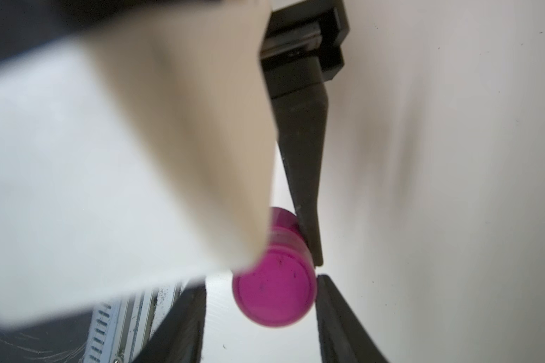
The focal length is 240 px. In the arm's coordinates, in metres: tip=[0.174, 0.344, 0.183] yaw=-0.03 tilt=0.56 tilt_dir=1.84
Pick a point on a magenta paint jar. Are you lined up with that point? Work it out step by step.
Magenta paint jar: at (273, 290)
Going straight down, the gripper lands at: (256, 292)
Gap right in the image ≈ 0.006 m
Gap up in the image ≈ 0.001 m
Image right, in the arm's axes = (cos(yaw), sin(yaw)) = (cos(-0.03), sin(-0.03)) = (1.000, -0.030)
Image up, in the arm's axes = (-sin(yaw), cos(yaw)) = (0.030, 1.000)
Move = gap right × image right + gap up × image up = 0.006 × (1.000, -0.030) + 0.001 × (0.030, 1.000) = (0.006, 0.001) m
Goal = tip + move = (0.174, 0.344) + (0.006, 0.001) = (0.180, 0.345) m
Distance to move = √(0.006² + 0.001²) = 0.006 m
Lined up (within 0.02 m)? 0.006 < 0.02, so yes
